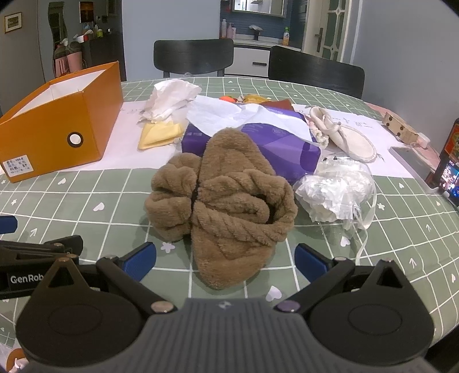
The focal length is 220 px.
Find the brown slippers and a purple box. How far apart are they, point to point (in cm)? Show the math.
Brown slippers: pixel (226, 198), depth ≈ 18.4 cm
Purple box: pixel (275, 143), depth ≈ 21.6 cm
Difference in the image plane ≈ 7.6 cm
Depth difference = 21.6 − 18.4 = 3.2 cm
Straight-line distance = √(difference in the image plane² + depth difference²) = √(7.6² + 3.2²) = 8.2 cm
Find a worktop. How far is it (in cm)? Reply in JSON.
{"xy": [99, 217], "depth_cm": 22.8}
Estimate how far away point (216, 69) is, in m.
0.999
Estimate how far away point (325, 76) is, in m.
0.671
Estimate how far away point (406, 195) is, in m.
0.278
